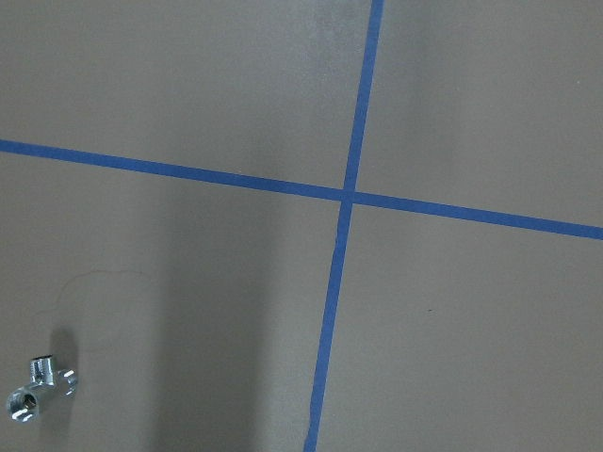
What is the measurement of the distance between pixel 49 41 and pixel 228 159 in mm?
188

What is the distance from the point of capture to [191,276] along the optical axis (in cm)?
37.4

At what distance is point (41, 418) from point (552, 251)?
1.510ft

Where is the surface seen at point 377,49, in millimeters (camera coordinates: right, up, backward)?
(66, 153, -378)

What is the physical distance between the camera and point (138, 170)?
37.6 centimetres

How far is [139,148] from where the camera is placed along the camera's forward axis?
0.377 m

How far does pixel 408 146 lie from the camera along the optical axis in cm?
37.6

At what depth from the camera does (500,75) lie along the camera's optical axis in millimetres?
377

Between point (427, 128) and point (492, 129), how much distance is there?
0.056m

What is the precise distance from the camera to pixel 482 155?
37.6cm

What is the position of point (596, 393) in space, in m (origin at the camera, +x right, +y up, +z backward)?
(0.253, -0.143, -0.371)

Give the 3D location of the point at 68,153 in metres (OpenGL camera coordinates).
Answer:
(-0.200, 0.062, -0.376)

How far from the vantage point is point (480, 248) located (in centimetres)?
37.4

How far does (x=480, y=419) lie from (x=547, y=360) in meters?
0.077

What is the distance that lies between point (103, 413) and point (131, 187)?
0.639 feet

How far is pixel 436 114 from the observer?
14.83 inches

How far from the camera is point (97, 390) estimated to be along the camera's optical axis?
37.2cm

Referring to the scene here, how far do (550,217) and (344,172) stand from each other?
18.1 cm
